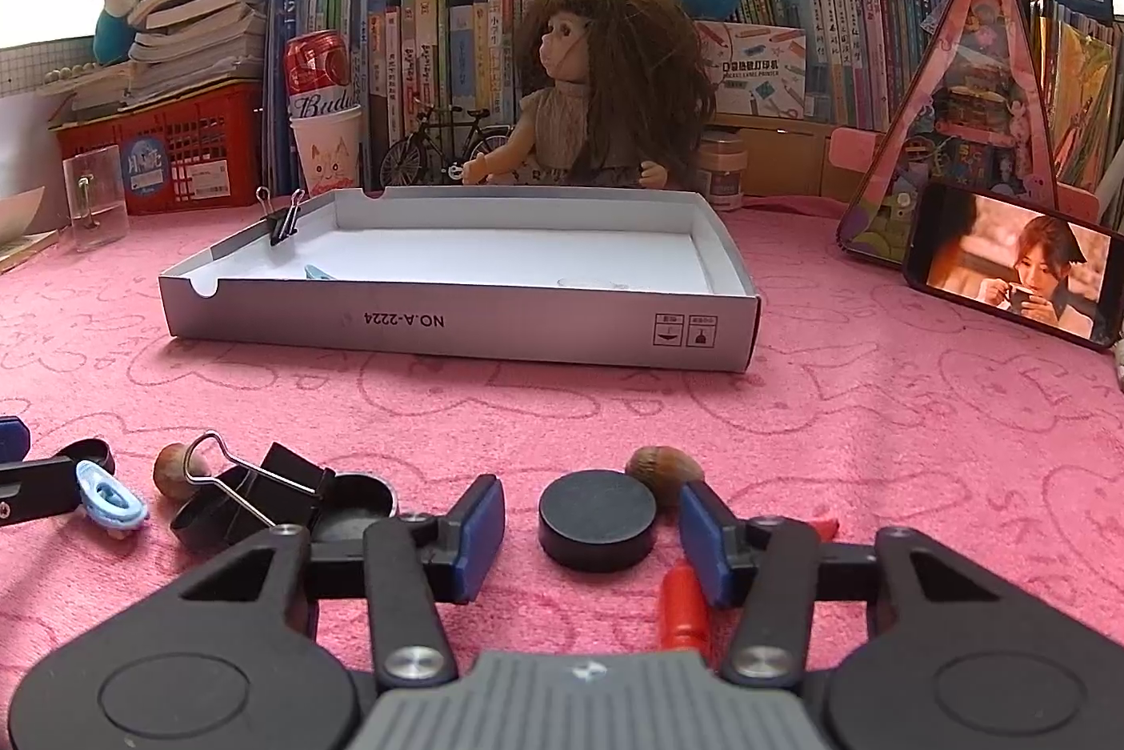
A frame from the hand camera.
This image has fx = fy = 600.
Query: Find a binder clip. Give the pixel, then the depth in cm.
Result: (x=258, y=491), 14 cm
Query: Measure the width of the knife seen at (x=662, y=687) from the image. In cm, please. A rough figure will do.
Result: not in frame
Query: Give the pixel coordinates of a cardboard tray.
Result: (x=470, y=327)
